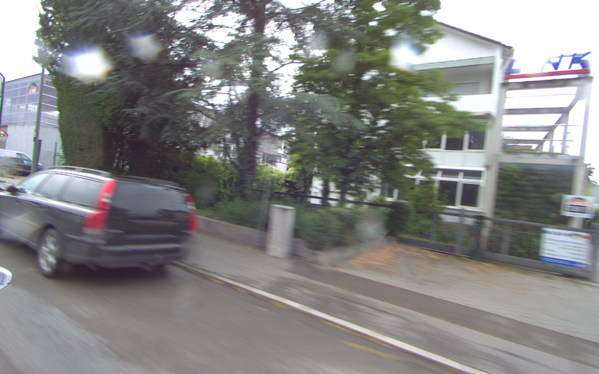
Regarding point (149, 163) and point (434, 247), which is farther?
point (149, 163)

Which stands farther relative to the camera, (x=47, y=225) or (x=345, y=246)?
(x=345, y=246)

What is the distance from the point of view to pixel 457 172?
624 inches

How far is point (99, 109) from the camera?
10359 millimetres

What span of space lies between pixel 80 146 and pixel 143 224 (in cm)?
959

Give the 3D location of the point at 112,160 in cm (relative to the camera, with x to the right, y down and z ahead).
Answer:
(-682, -123, 1114)

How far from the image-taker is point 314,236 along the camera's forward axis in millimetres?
6499

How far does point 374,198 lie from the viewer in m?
18.5

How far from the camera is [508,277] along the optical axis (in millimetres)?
8006

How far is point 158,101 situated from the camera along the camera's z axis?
8024mm

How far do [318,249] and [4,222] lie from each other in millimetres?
5457

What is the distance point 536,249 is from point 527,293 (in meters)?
5.44

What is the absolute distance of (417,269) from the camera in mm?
7482

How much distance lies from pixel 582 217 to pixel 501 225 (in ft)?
8.58

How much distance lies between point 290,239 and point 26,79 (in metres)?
56.5

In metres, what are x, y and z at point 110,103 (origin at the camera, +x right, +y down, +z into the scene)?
(-6.11, -2.83, 9.91)

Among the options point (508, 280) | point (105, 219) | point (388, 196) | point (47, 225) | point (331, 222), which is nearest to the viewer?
point (105, 219)

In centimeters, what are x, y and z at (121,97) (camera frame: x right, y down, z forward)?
(-554, -291, 953)

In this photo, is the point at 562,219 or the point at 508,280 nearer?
the point at 508,280

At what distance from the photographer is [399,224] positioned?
11.0 metres

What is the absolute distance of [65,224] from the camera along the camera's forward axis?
12.6ft

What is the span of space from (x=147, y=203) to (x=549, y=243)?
11.0 m

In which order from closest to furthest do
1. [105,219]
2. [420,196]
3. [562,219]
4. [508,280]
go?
[105,219] → [508,280] → [562,219] → [420,196]
